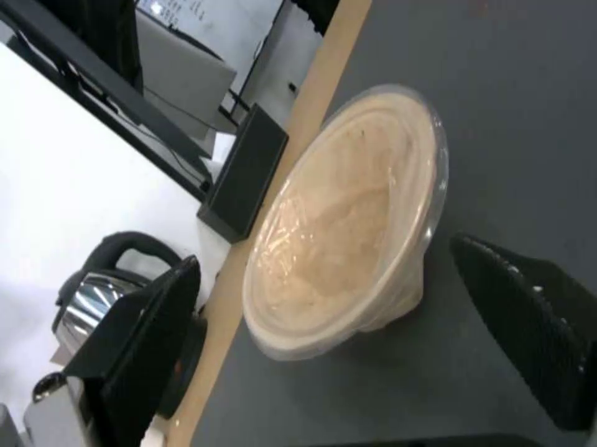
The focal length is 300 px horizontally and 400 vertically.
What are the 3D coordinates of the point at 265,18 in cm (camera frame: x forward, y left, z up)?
(264.0, 29.8, 137.8)

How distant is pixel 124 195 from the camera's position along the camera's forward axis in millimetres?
605

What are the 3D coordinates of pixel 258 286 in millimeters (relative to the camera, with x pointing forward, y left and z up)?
(247, 34, -36)

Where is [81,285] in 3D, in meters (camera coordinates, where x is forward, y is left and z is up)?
(0.481, 0.351, -0.070)

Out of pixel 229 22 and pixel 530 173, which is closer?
pixel 530 173

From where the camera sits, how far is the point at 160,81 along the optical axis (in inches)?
61.56

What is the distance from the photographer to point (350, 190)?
9.66 inches

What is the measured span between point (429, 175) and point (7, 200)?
697 millimetres

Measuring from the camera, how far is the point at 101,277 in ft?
1.649

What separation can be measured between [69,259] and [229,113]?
2087mm

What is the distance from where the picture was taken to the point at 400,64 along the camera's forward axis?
346mm

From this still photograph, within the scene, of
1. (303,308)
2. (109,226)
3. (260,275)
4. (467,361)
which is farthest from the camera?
(109,226)

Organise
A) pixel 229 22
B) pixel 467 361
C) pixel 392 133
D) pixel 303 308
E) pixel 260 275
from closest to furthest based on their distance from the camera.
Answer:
1. pixel 467 361
2. pixel 392 133
3. pixel 303 308
4. pixel 260 275
5. pixel 229 22

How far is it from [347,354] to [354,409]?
32mm

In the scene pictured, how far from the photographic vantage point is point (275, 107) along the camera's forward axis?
3.008 m

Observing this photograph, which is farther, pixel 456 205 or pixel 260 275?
pixel 260 275

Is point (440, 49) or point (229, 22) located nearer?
point (440, 49)

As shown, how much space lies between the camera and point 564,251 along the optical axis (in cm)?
13.4

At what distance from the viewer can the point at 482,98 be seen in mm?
216

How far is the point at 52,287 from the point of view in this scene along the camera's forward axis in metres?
0.554

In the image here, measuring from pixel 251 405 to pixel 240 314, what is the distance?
0.149 m

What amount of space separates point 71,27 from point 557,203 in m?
0.980

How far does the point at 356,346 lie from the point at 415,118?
126 mm
